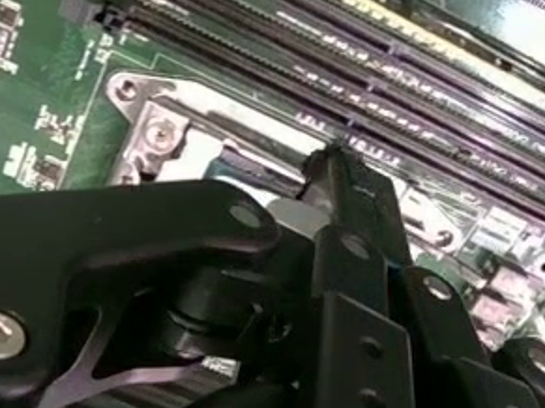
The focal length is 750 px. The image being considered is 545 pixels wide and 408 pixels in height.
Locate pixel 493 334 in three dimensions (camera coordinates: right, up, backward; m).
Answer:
(0.067, -0.039, -0.221)

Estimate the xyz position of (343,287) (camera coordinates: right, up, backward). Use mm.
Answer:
(10, -12, -108)

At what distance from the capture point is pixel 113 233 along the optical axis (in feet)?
0.319

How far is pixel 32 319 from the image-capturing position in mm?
77

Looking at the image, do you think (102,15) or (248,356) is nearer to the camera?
(248,356)

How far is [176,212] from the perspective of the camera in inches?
4.25

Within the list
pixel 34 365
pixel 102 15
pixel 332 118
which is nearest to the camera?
pixel 34 365

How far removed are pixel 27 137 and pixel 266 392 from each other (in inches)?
5.22

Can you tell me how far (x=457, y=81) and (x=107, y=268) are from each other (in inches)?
4.75

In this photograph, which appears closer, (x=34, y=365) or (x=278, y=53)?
(x=34, y=365)

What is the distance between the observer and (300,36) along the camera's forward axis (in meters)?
0.181

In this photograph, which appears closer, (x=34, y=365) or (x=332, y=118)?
(x=34, y=365)

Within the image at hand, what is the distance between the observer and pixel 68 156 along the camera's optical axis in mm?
200

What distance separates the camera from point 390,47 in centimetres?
18.2

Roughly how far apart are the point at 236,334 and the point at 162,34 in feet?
0.304

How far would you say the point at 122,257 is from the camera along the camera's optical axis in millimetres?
95

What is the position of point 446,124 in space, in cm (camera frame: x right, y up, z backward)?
(4.5, 2.0, -19.1)

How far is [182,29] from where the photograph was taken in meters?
0.180

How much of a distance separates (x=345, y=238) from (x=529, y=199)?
0.314 feet

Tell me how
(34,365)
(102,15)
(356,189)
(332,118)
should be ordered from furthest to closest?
(332,118) > (102,15) > (356,189) > (34,365)

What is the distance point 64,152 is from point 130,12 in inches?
1.75

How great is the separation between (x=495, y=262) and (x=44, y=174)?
0.419 feet

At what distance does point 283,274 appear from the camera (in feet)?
0.381
